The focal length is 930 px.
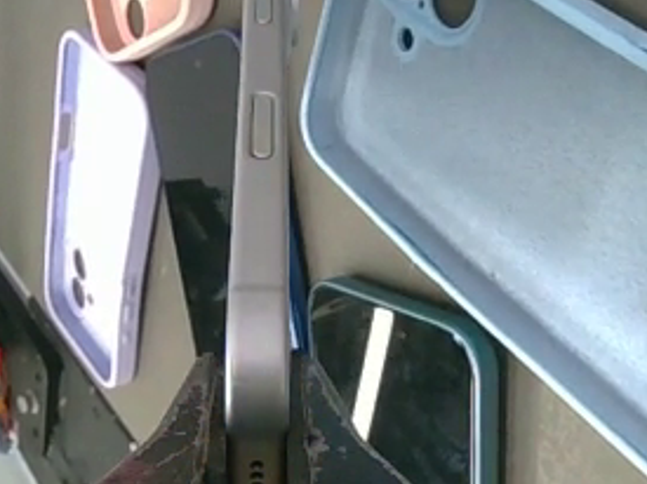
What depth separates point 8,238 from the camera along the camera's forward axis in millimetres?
527

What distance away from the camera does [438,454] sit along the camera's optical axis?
244 mm

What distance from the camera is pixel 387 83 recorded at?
247 mm

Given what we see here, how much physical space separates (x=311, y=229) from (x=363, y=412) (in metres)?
0.06

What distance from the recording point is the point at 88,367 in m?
0.43

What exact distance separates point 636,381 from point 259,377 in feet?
0.39

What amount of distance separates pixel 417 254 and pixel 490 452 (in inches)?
2.10

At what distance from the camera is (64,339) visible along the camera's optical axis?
48.0 centimetres

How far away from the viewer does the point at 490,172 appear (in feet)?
0.73

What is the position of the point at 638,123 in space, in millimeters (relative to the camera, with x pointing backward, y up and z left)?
(-189, 24, -64)

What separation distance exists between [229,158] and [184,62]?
3.9 centimetres

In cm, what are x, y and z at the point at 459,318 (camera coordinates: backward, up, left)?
(-23.7, -2.0, -3.5)

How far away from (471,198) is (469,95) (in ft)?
0.08

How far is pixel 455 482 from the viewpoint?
241 millimetres

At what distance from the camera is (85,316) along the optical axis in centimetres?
44.3

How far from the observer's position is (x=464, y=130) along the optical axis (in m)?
0.23

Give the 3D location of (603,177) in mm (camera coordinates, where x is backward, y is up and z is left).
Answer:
(-198, 14, -59)
